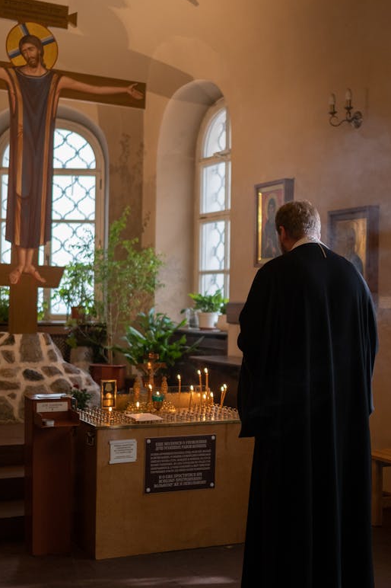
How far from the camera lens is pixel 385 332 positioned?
660 cm

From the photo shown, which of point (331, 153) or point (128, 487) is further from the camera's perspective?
point (331, 153)

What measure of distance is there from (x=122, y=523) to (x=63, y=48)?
7380 millimetres

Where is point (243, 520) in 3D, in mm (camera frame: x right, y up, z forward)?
(306, -1457, 5426)

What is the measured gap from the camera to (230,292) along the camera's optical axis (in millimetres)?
9000

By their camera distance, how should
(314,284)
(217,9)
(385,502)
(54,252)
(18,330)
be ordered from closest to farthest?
(314,284) → (385,502) → (18,330) → (217,9) → (54,252)

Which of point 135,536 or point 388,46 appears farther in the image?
point 388,46

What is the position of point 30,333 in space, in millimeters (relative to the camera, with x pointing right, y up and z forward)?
(-1483, -359, 7645)

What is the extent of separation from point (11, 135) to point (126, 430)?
11.4ft

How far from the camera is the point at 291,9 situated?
26.0 feet

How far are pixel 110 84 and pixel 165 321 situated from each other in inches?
131

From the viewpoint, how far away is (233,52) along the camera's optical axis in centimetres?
911

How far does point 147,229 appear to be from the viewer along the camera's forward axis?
11.3m

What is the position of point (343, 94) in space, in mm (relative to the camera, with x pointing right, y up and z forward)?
(1268, 1706, 7210)

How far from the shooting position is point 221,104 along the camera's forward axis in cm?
1084

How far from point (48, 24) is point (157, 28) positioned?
279 cm

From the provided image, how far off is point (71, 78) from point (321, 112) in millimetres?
2290

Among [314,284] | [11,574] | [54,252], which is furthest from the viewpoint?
[54,252]

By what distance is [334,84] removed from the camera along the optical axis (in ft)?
24.1

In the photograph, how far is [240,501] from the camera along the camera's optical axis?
543cm

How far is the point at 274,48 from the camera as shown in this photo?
829 cm

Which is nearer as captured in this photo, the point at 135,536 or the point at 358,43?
the point at 135,536

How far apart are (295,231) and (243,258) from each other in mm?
5097
